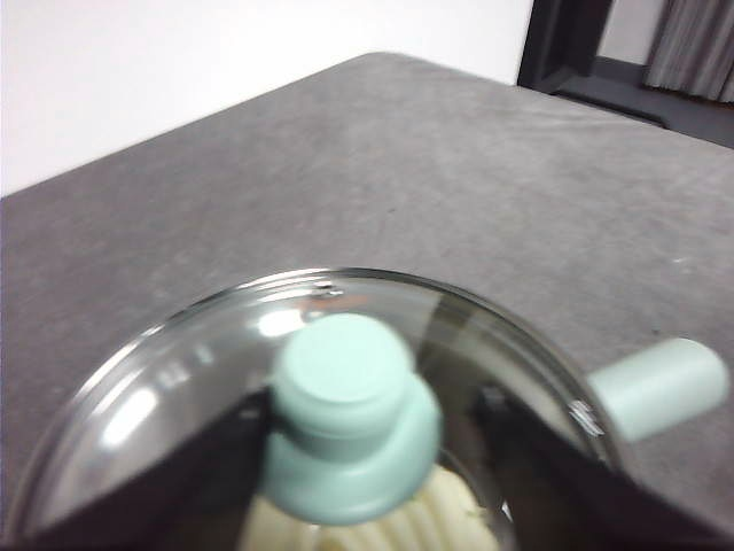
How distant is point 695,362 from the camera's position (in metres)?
0.205

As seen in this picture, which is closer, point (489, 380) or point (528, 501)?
point (528, 501)

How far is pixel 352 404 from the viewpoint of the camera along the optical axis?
10.5 centimetres

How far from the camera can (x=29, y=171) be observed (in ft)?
1.611

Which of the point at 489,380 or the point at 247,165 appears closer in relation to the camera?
the point at 489,380

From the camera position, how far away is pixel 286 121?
61.7cm

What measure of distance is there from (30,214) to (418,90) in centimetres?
48.1

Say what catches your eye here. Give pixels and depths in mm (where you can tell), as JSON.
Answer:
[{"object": "glass lid", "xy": [219, 357]}, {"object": "ridged bun", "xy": [379, 532], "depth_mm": 145}]

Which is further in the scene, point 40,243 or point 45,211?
point 45,211

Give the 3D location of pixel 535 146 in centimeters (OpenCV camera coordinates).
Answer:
(18.3, -14.9, 59.8)

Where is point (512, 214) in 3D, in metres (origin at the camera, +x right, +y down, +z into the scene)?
(0.129, -0.059, 0.494)

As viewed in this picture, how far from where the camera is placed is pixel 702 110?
276.4cm

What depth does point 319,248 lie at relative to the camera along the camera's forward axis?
440 millimetres

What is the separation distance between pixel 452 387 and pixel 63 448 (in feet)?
0.408

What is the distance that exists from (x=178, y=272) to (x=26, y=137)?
0.217 m

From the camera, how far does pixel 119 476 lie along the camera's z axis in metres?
0.143

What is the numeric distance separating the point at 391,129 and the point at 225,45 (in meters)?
0.213

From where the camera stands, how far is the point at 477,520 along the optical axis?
16.6cm
